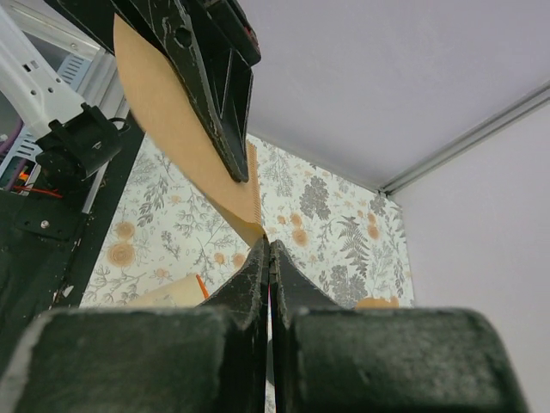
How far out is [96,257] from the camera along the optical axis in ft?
1.640

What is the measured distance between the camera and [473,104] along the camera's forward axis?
0.742 metres

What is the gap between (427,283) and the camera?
2.679 feet

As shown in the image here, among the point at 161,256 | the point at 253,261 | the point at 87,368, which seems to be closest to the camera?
the point at 87,368

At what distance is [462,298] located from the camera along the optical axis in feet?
2.389

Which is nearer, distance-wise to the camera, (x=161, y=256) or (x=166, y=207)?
(x=161, y=256)

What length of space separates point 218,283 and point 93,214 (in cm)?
22.9

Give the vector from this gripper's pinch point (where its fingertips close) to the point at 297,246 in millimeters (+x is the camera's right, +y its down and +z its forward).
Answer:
(53, 64, 557)

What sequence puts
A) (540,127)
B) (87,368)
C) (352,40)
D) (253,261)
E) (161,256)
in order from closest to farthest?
(87,368), (253,261), (161,256), (352,40), (540,127)

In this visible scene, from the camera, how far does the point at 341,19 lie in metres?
0.601

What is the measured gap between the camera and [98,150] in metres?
0.428

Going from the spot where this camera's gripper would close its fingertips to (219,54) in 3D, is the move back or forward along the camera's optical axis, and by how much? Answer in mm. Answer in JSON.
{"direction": "forward", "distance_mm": 51}

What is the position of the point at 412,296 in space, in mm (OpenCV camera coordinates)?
(342, 219, 827)

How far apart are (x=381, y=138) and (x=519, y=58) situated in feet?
1.014

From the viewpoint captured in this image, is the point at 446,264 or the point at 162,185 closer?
the point at 162,185

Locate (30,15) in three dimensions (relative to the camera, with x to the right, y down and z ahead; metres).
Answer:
(-0.437, -0.346, 0.600)

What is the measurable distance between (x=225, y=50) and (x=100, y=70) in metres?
0.556

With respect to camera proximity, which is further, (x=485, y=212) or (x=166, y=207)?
(x=485, y=212)

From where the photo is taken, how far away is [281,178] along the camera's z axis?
2.513ft

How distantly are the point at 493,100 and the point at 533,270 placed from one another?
36.8cm

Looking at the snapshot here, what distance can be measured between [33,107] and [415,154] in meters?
0.828

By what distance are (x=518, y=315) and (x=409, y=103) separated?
18.84 inches

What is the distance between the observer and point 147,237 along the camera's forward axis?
1.795 feet

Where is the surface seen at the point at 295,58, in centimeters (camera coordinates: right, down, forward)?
(4.3, -30.0, 67.2)

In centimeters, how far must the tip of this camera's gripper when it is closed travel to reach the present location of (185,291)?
30.7

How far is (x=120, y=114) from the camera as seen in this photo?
2.027 feet

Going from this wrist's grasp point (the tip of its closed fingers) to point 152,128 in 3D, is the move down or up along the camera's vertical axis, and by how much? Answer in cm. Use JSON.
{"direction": "up", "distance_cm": 5.3}
